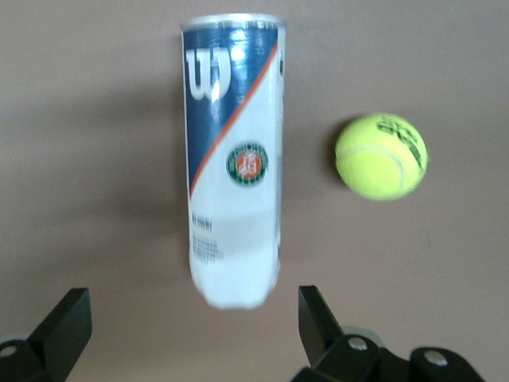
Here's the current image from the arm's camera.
An instruction says 'move ___ from the can located at x=232, y=51 to reach the tennis ball located at x=382, y=153' in the camera's view. Which word would make it wrong, left or right?
left
In a copy of this image mirrored left-to-right, is the can located at x=232, y=51 to the right or left of the tennis ball located at x=382, y=153?
right
If you slide a card upward over the picture from the bottom, which of the can located at x=232, y=51 or the tennis ball located at x=382, y=153 disappears sooner?
the tennis ball
